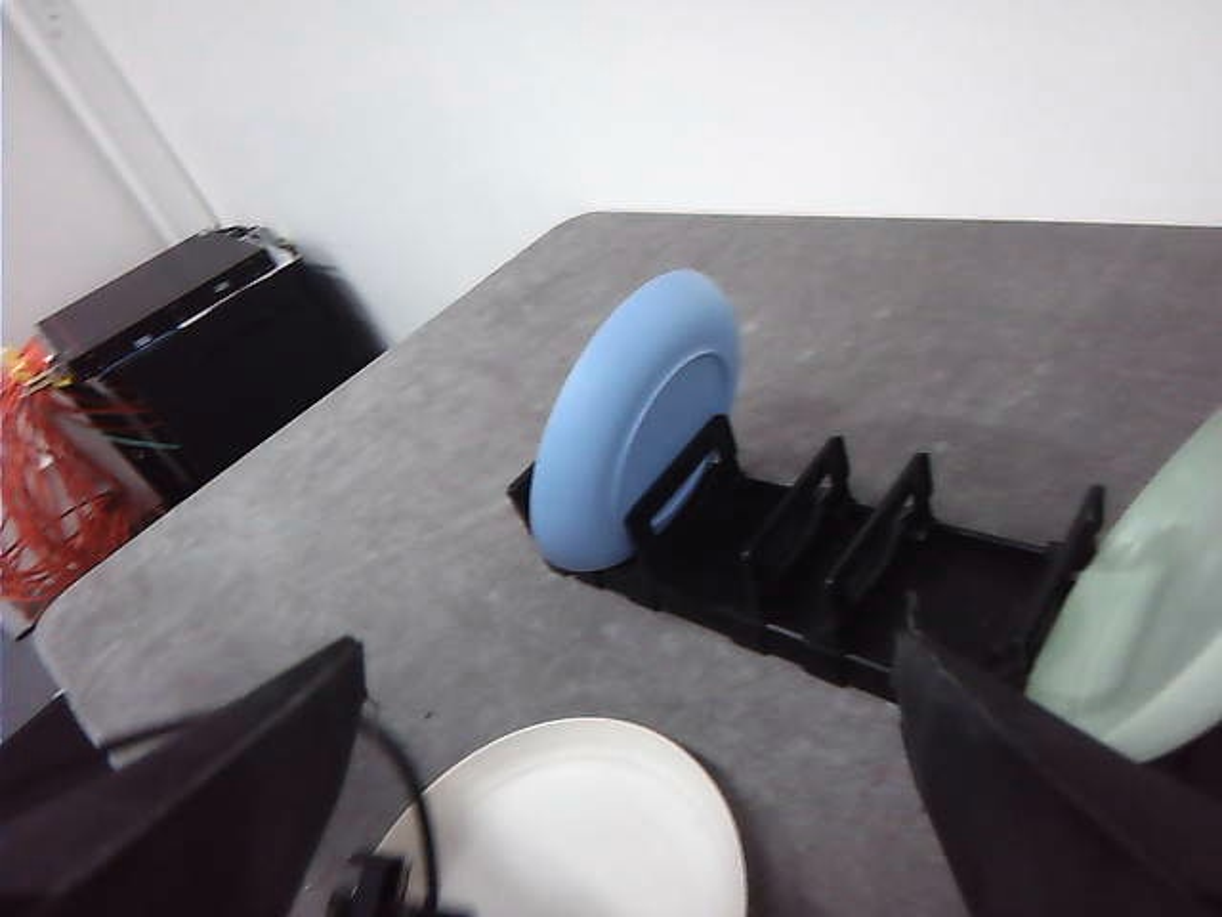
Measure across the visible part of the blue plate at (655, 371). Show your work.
True span ~ 18.4 cm
Edge pixels: (540, 548), (719, 289)
Apparent span = sqrt((719 - 540)**2 + (548 - 289)**2) = 315 px
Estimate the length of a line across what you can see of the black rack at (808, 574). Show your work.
True span ~ 23.0 cm
Edge pixels: (627, 522), (1061, 605)
Apparent span = sqrt((1061 - 627)**2 + (605 - 522)**2) = 442 px
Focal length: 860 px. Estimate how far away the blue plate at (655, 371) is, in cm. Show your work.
Distance from the camera = focal length * true span / apparent span = 860 * 18.4 / 315 = 50.2 cm
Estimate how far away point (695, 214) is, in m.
1.007
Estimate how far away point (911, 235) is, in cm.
80.2
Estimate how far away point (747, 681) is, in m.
0.485
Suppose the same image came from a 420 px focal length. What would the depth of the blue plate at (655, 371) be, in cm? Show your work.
Distance from the camera = focal length * true span / apparent span = 420 * 18.4 / 315 = 24.5 cm
